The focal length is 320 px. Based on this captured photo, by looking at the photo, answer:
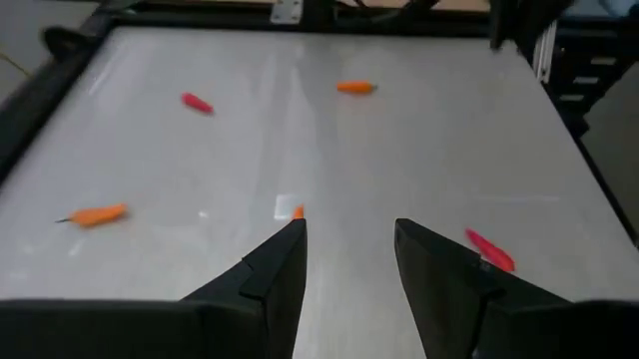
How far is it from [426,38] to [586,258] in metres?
0.425

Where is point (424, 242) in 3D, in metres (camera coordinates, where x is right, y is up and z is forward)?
(0.028, -0.016, 0.087)

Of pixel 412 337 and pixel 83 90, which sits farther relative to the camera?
pixel 83 90

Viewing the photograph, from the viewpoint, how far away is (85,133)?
0.427 meters

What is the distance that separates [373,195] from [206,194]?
0.643ft

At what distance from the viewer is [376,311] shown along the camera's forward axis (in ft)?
1.007

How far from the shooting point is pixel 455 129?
44.7 cm

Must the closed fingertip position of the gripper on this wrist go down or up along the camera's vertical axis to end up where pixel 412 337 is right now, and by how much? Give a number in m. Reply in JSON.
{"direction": "down", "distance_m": 0.123}

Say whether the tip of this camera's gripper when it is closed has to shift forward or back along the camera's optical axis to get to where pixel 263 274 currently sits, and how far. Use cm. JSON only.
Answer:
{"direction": "back", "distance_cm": 4.2}

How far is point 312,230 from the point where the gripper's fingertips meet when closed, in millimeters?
247

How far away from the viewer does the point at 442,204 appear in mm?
376

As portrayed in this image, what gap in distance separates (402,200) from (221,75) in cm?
33.9

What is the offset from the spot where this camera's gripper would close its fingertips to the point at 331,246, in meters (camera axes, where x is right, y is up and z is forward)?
(0.000, -0.049, 0.234)

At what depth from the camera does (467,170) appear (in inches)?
16.02

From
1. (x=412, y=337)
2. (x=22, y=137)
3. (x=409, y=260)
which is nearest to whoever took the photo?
(x=409, y=260)

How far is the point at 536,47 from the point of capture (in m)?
0.530

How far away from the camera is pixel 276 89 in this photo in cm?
48.6

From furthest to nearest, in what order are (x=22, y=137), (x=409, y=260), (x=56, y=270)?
1. (x=22, y=137)
2. (x=56, y=270)
3. (x=409, y=260)

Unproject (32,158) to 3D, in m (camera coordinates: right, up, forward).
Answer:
(-0.362, 0.031, 0.401)

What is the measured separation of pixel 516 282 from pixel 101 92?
56.8 cm

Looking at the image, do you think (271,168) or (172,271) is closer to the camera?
(172,271)

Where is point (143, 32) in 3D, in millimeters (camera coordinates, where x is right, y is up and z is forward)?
(-314, 265, 564)

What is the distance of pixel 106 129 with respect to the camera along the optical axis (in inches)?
16.98

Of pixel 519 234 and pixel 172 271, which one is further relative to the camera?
pixel 519 234

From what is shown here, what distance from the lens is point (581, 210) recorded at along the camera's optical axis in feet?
1.228

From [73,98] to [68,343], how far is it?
0.560 metres

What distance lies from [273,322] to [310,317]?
10.27 inches
